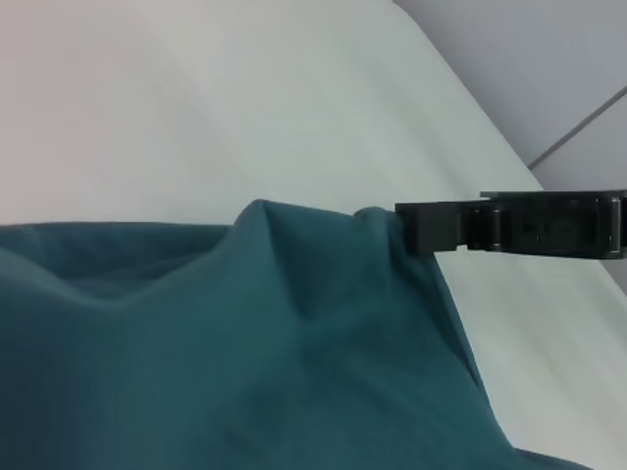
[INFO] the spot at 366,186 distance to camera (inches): 19.7
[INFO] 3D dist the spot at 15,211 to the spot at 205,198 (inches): 3.9
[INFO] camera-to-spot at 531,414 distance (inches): 18.2
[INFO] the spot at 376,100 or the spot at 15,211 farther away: spot at 376,100
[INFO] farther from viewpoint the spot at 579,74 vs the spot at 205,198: spot at 579,74
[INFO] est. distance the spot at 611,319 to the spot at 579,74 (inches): 9.8
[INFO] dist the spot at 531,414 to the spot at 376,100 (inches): 10.0
